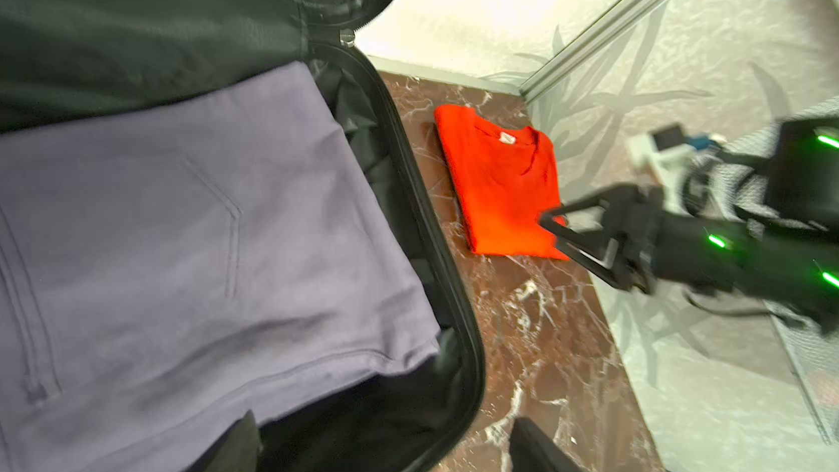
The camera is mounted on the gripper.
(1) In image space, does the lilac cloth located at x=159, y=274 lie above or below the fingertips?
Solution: above
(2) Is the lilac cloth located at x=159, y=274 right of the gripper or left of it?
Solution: left
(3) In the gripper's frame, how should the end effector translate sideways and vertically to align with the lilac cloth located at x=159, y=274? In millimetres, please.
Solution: left 148 millimetres, down 30 millimetres
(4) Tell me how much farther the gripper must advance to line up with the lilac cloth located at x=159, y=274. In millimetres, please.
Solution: 135 millimetres
